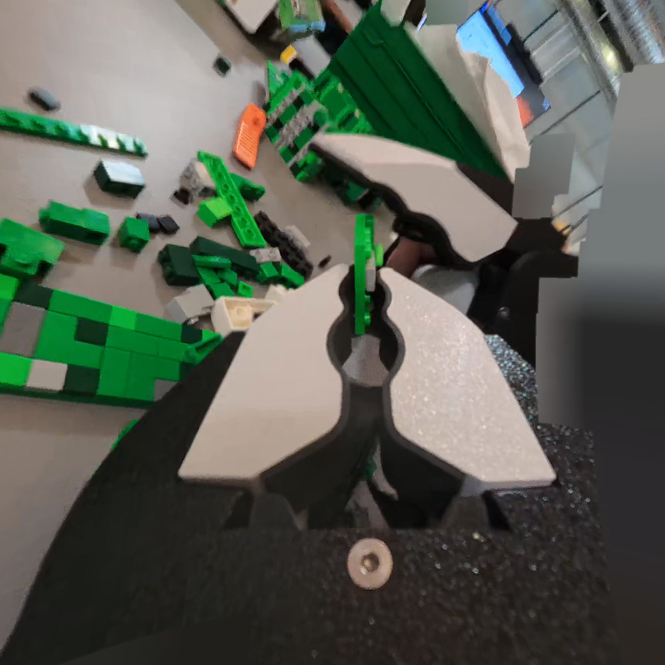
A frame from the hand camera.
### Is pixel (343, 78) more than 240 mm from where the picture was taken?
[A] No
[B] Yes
B

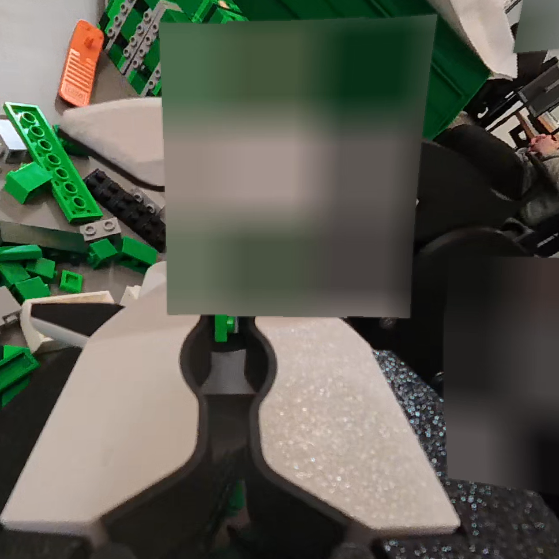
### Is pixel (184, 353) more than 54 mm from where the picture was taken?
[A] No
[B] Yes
B

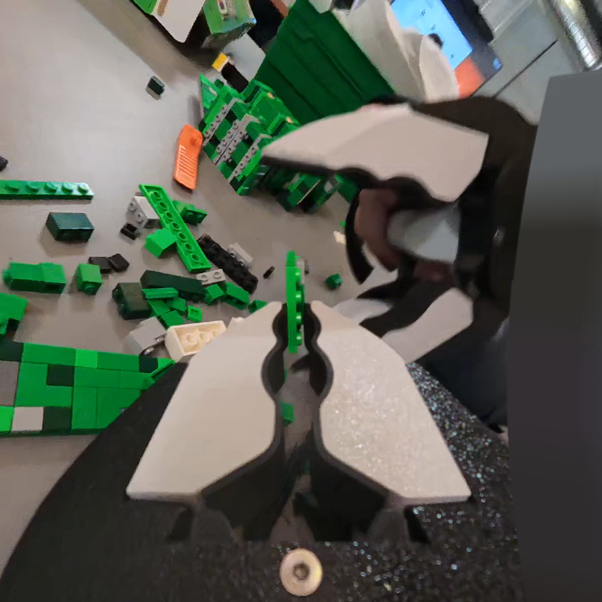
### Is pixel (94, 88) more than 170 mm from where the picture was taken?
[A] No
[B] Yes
B

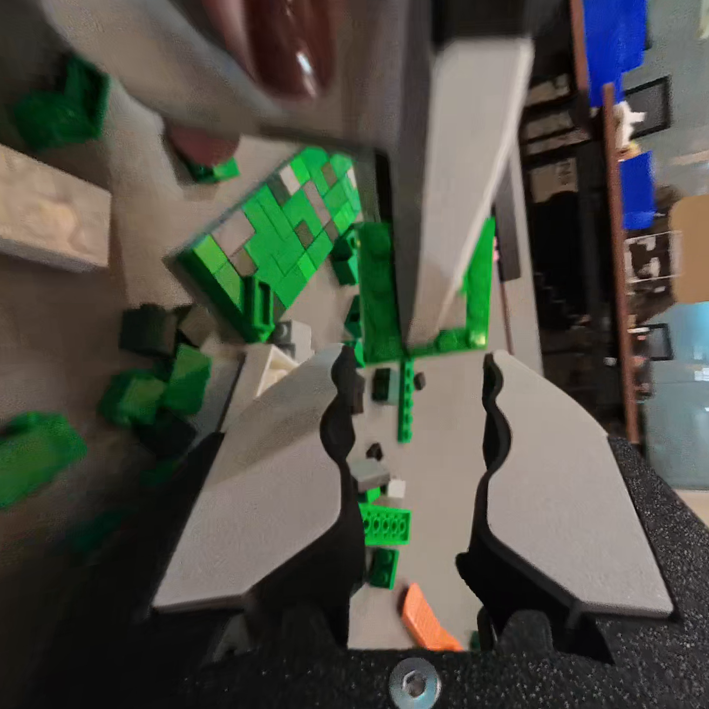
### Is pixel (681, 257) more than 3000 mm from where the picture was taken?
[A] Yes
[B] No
B

